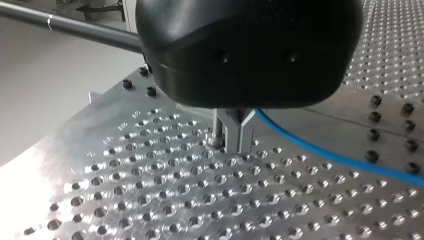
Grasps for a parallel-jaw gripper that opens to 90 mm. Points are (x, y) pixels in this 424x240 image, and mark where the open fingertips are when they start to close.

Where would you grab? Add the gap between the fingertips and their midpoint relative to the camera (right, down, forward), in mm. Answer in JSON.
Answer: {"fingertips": [[252, 128], [329, 147]], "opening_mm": 66, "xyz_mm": [64, 7, 262]}

